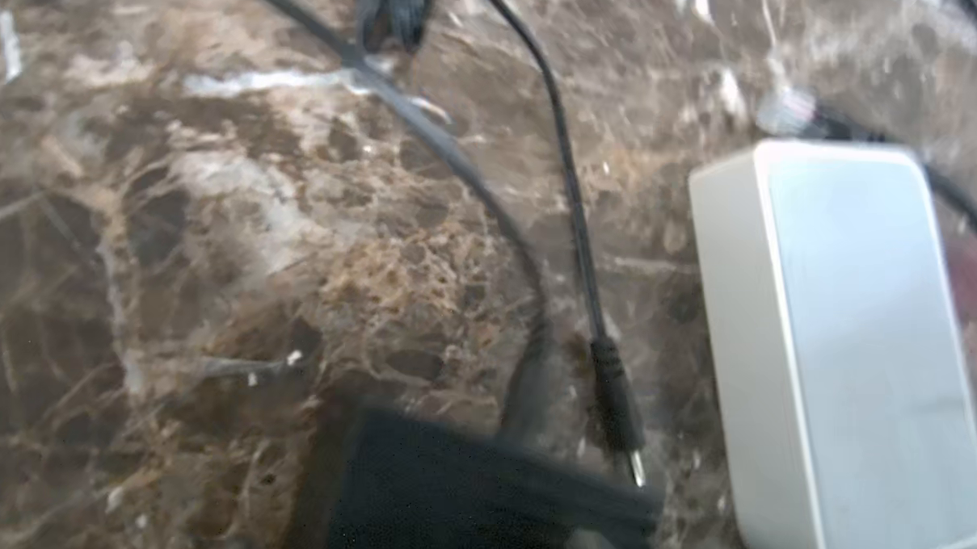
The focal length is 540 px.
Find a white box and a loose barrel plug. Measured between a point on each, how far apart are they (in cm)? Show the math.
White box: pixel (844, 353), depth ~ 13.9 cm
Loose barrel plug: pixel (618, 413), depth ~ 13.8 cm
Offset across the image ~ 6.0 cm
Depth offset = 13.9 - 13.8 = 0.1 cm
Total distance = sqrt(offset across the image**2 + depth offset**2) = sqrt(6.0**2 + 0.1**2) = 6.0 cm
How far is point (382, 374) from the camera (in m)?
0.121
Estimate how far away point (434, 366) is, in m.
0.125
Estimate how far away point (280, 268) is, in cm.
11.7
